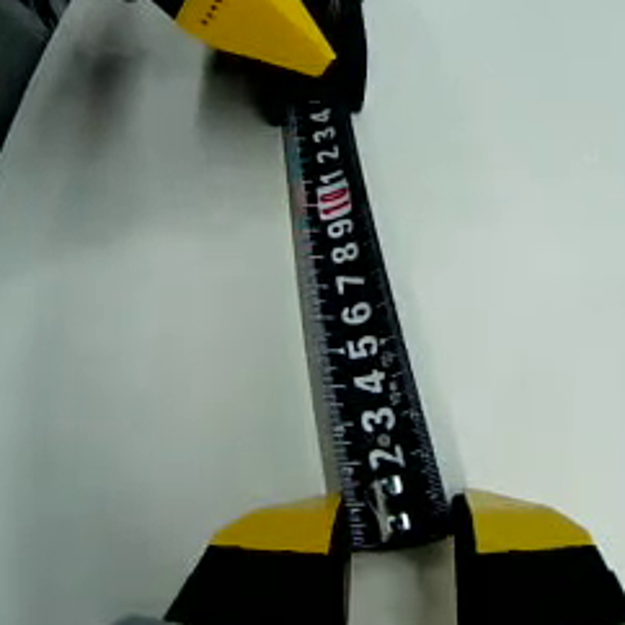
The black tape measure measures 2 centimetres across.
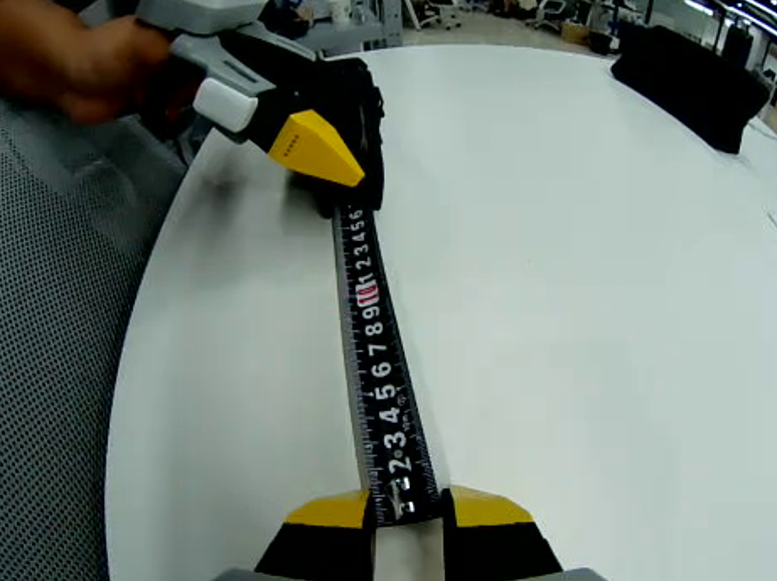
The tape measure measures 2 centimetres across.
